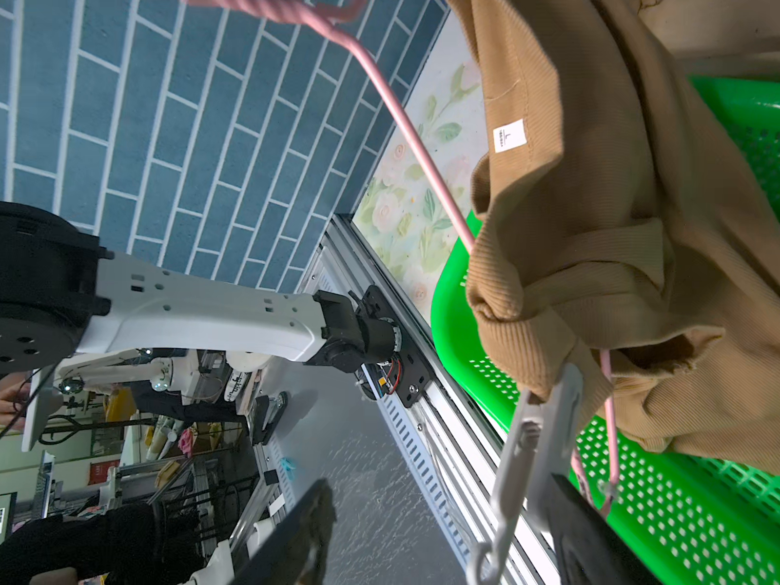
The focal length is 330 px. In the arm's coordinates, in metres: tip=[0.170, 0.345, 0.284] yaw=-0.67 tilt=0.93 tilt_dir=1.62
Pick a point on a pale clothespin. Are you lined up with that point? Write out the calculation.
Pale clothespin: pixel (531, 446)
Going straight down, the gripper lands at: (618, 415)
Gap right in the picture ≈ 0.018 m (measured in the arm's xy plane; from this camera angle, the point appears left of the landing spot)
Gap up in the picture ≈ 0.010 m (measured in the arm's xy plane; from this camera angle, the point appears below the landing spot)
Picture right, in the arm's axes = (cos(yaw), sin(yaw)) = (cos(-0.67), sin(-0.67)) = (0.784, -0.621)
Picture up, in the arm's axes = (-sin(yaw), cos(yaw)) = (0.621, 0.784)
Move = gap right · picture right + gap up · picture up = 0.018 · (0.784, -0.621) + 0.010 · (0.621, 0.784) = (0.020, -0.003) m
Target = tip + move = (0.170, 0.345) + (0.020, -0.003) = (0.190, 0.342) m
Distance to move = √(0.020² + (-0.003)²) = 0.02022 m
Lined up (within 0.02 m)? 0.02022 ≥ 0.02, so no
